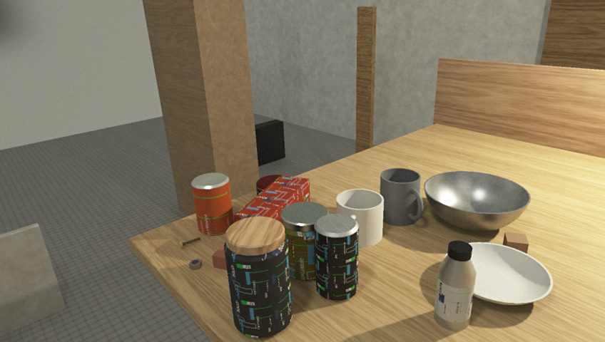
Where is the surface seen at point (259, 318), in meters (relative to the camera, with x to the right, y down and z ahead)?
(-0.058, 0.197, 0.545)

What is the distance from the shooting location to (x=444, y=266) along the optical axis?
1.793ft

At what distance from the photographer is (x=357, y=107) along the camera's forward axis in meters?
2.61

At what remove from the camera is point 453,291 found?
0.54 metres

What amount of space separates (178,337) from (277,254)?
1.39 meters

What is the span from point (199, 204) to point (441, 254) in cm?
46.2

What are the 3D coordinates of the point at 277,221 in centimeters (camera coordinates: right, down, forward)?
(-3.4, 7.0, 56.1)

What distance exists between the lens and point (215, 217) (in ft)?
2.63

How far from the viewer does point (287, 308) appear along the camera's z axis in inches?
22.41

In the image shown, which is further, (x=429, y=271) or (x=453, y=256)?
(x=429, y=271)

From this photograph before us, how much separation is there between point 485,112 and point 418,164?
38.2 cm

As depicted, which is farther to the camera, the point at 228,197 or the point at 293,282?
the point at 228,197

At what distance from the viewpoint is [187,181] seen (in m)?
2.50

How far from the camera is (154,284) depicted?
2.02 m

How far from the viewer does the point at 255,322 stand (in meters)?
0.55

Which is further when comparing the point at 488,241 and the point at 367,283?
the point at 488,241

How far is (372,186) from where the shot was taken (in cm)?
100.8

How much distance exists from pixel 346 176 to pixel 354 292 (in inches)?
18.66

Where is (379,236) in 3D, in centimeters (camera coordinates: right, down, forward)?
(14.7, 12.4, 77.4)

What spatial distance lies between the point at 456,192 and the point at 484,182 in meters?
0.06

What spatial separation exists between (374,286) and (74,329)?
1.63m

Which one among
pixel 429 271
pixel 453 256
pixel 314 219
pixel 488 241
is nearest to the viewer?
pixel 453 256

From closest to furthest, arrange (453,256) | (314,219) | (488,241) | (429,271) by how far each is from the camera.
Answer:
(453,256)
(314,219)
(429,271)
(488,241)
